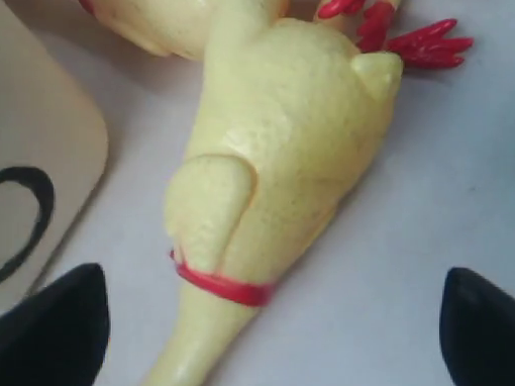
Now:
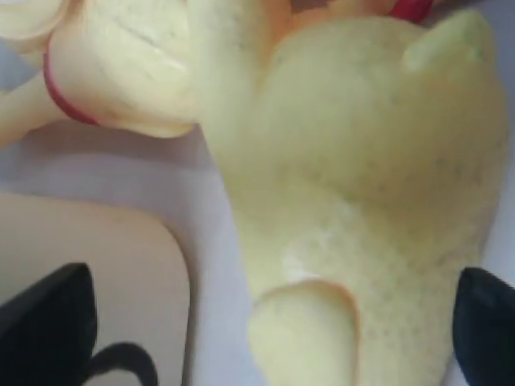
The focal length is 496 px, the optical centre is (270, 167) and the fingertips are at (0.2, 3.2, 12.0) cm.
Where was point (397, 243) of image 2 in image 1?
[299, 153]
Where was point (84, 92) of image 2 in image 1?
out of view
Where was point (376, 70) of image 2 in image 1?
[336, 55]
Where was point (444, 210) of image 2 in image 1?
[332, 152]
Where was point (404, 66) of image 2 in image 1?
[351, 65]
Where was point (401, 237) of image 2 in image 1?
[302, 151]
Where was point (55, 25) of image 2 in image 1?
out of view
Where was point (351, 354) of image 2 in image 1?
[238, 214]
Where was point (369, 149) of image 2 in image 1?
[313, 92]
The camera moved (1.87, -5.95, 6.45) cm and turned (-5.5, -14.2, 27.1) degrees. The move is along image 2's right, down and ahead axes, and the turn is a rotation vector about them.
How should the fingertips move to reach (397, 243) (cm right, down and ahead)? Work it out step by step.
Match in image 1: (299, 153)
Lens distortion: small
With the camera's turn undone = (299, 153) rotated by (5.5, 14.2, -27.1) degrees = (401, 63)
Disparity in y = 63 - 243 = -180 px
Pixels from centre = 63 - 167 = -104 px
Depth = (focal length * move down - pixels from centre * move ahead) / disparity = (496 * (-5.95) - (-104) * 6.45) / (-180) = (-2951.2 - (-670.8)) / (-180) = -2280.4 / (-180) = 12.7 cm
Right of the camera = (x - centre x) * depth / focal length = (397 - 270) * 12.7 / 496 = 3.3 cm
Down from the camera = (y - centre y) * depth / focal length = (243 - 167) * 12.7 / 496 = 1.9 cm
Offset = (right, down, depth) - fingertips = (3.3, 1.9, 12.7) - (0.2, 3.2, 12.0) = (3.1, -1.3, 0.7) cm
Between the fingers? maybe
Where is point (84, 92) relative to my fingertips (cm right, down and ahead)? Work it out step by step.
Match in image 1: out of view, so can't triangulate
Depth ~ 22.8 cm
Right of the camera = (x - centre x) * depth / focal length = (84 - 270) * 22.8 / 496 = -8.6 cm
Down from the camera = (y - centre y) * depth / focal length = (92 - 167) * 22.8 / 496 = -3.4 cm
Offset = (right, down, depth) - fingertips = (-8.6, -3.4, 22.8) - (0.2, 3.2, 12.0) = (-8.8, -6.6, 10.8) cm
Between the fingers? no
